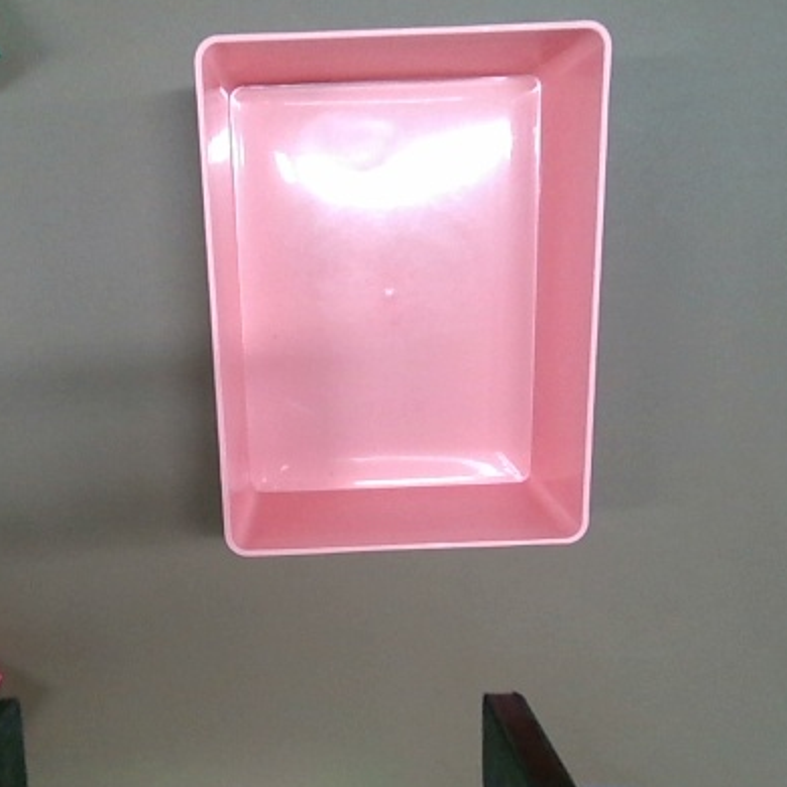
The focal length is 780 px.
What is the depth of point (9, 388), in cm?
59.4
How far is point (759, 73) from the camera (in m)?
0.536
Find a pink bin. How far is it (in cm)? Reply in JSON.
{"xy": [406, 178], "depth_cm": 55.4}
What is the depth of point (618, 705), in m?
0.662
